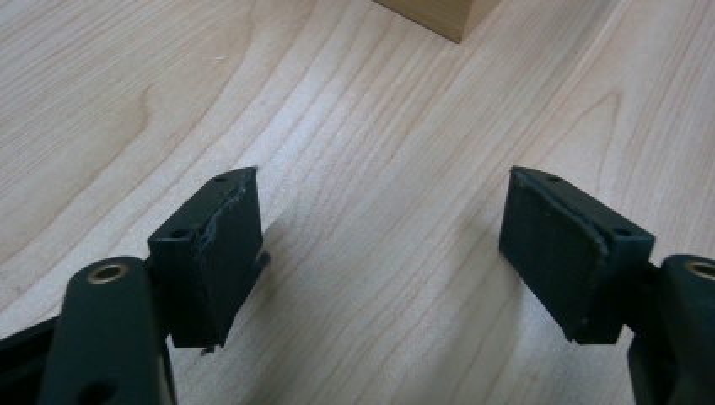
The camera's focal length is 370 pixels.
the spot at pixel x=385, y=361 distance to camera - 3.6 in
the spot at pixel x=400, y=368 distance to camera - 3.6 in
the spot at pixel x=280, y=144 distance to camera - 4.7 in
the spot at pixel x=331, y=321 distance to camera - 3.7 in
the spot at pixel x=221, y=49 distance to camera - 5.4 in
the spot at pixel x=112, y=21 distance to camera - 5.6 in
